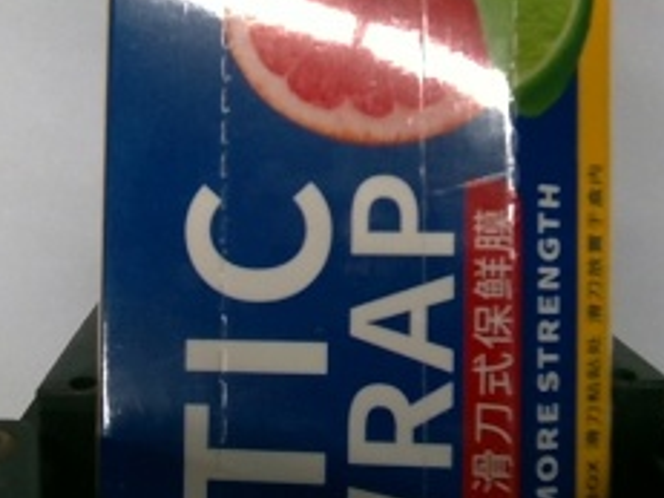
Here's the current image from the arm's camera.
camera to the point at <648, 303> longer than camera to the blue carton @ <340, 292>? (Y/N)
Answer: Y
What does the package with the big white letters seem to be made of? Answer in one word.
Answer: cardboard
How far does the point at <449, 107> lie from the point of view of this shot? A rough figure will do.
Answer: 59 millimetres
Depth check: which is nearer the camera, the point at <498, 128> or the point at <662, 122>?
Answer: the point at <498, 128>
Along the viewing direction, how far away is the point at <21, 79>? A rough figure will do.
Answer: 120 millimetres
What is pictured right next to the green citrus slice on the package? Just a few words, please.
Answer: a pink citrus slice
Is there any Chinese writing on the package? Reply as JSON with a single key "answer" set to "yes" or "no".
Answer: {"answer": "yes"}
